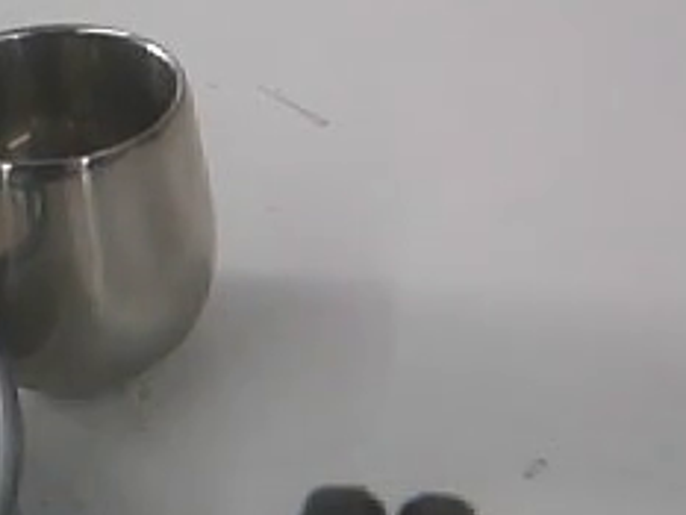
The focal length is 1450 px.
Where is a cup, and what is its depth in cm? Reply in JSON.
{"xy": [57, 186], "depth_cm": 34.2}
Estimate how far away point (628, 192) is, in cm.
47.3
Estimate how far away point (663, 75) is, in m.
0.535
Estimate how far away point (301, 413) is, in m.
0.392
